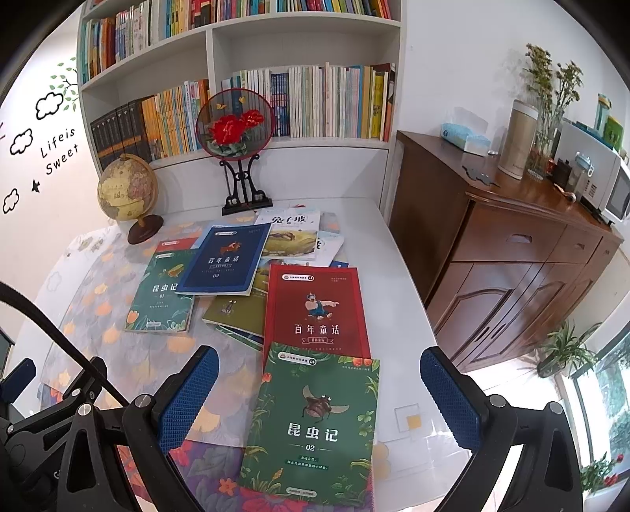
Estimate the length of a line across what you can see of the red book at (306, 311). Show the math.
Real size ≈ 16.3 cm
Opposite edges: (265, 314), (362, 309)
Size in the image = sqrt((362 - 265)^2 + (314 - 309)^2) = 97 px
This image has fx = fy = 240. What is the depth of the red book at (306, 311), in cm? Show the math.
Depth = focal length * real size / size in the image = 240 * 16.3 / 97 = 40.3 cm
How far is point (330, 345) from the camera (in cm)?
36.4
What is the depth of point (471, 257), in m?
0.431
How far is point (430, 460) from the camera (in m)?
0.247
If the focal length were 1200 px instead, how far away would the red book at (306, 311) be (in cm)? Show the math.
Depth = focal length * real size / size in the image = 1200 * 16.3 / 97 = 201.6 cm
